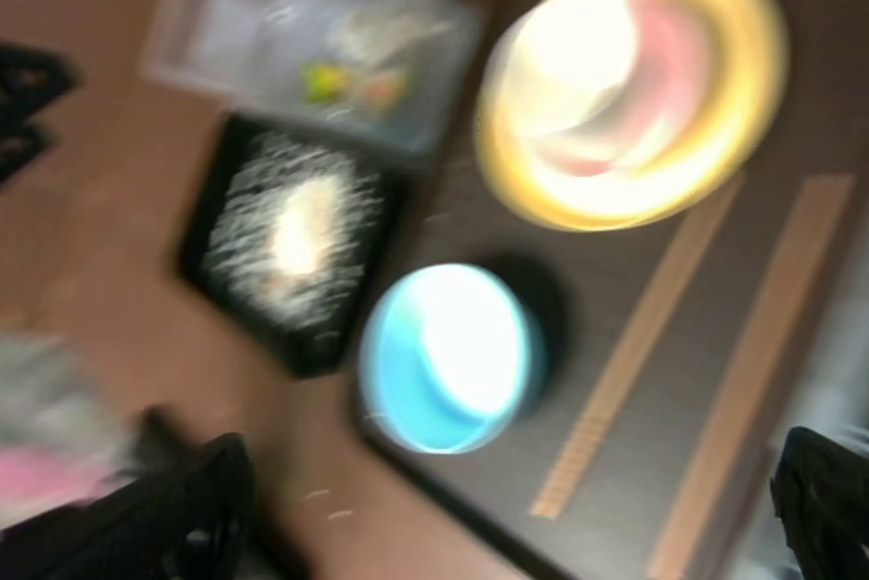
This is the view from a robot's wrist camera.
The left/right gap between the gripper fingers and the light blue bowl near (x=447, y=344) measures 4.5 cm left.
The fingertips would draw level with the light blue bowl after a forward move of 26.8 cm.
